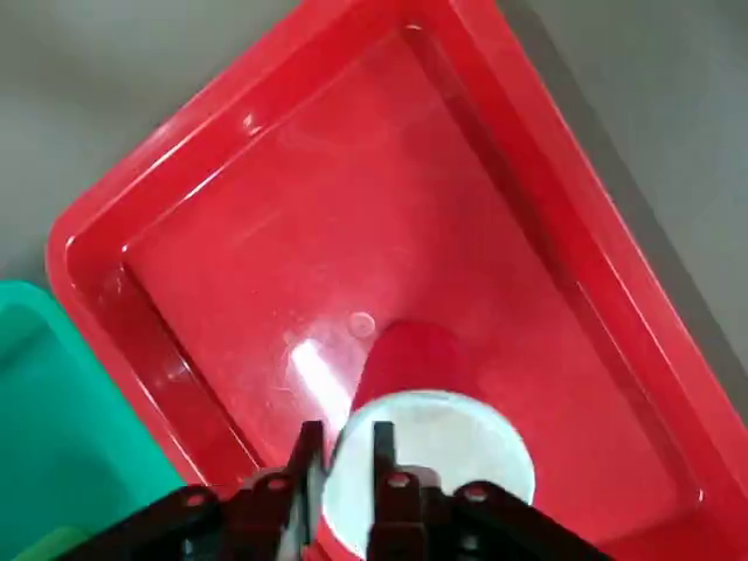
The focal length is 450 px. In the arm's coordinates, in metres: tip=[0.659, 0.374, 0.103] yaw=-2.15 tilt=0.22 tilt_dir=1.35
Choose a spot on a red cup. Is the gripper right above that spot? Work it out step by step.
Red cup: pixel (415, 409)
Spot straight below the gripper: (350, 440)
Gap right in the image ≈ 0.023 m
Gap up in the image ≈ 0.015 m
Image right, in the arm's axes = (cos(yaw), sin(yaw)) = (cos(-2.15), sin(-2.15)) = (-0.547, -0.837)
Image up, in the arm's axes = (-sin(yaw), cos(yaw)) = (0.837, -0.547)
Move = gap right × image right + gap up × image up = 0.023 × (-0.547, -0.837) + 0.015 × (0.837, -0.547) = (0.000, -0.027) m
Target = tip + move = (0.659, 0.374) + (0.000, -0.027) = (0.659, 0.347) m
Distance to move = √(0.000² + (-0.027)²) = 0.027 m
Lined up (within 0.02 m)? 0.027 ≥ 0.02, so no
